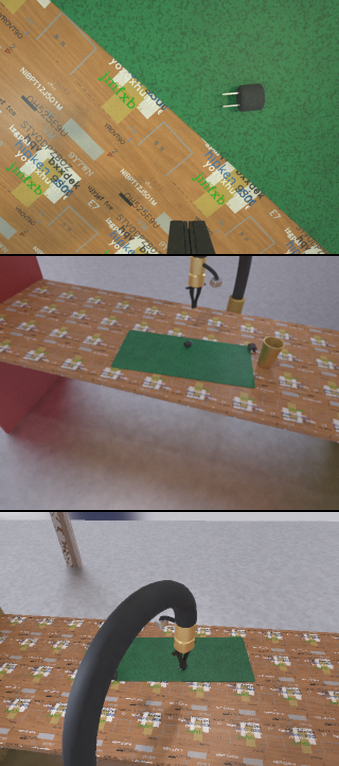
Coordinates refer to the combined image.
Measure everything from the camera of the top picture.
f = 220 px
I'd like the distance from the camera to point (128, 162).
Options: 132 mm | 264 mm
264 mm

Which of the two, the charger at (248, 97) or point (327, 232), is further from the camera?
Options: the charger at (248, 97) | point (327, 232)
point (327, 232)

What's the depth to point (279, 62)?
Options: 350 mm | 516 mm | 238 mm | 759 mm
238 mm

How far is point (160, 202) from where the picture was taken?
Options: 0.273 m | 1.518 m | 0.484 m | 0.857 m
0.273 m

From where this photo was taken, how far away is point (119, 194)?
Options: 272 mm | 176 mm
272 mm

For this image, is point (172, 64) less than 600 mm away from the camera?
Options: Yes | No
Yes

